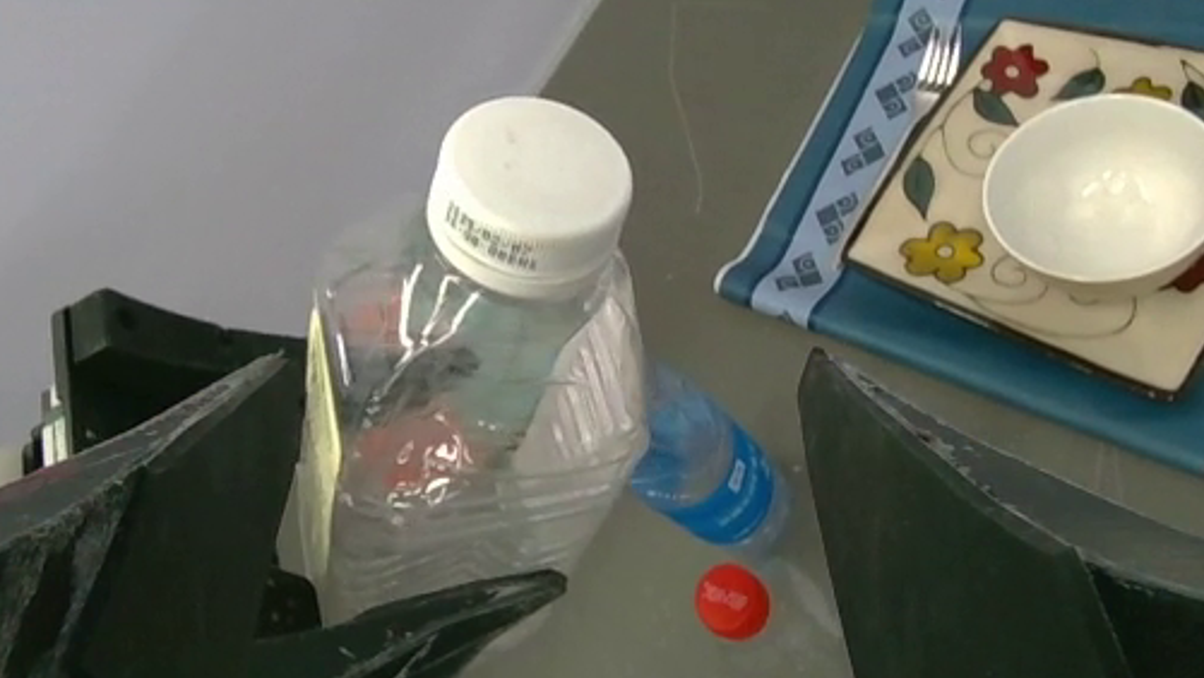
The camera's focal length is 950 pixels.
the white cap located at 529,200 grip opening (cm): 3.7
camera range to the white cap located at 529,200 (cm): 17.9
